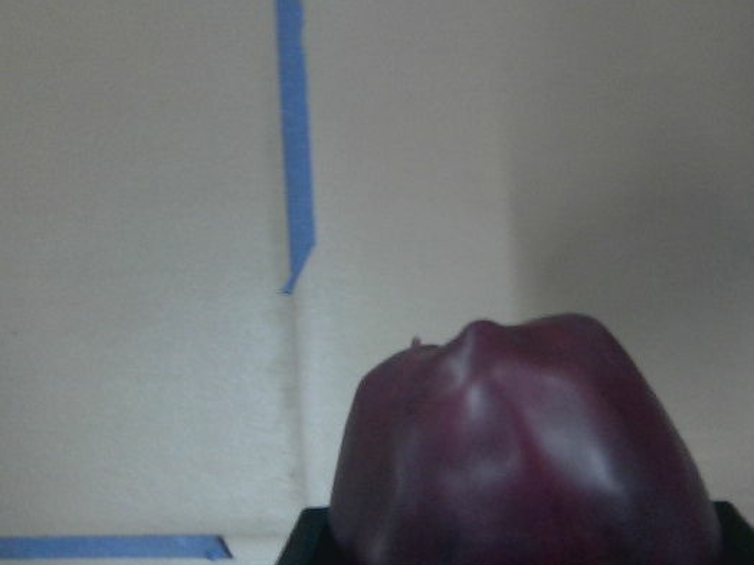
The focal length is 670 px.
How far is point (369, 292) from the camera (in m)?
0.244
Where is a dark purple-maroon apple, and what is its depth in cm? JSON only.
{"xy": [525, 480], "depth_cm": 15.6}
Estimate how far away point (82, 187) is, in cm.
24.5
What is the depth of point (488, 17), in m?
0.228
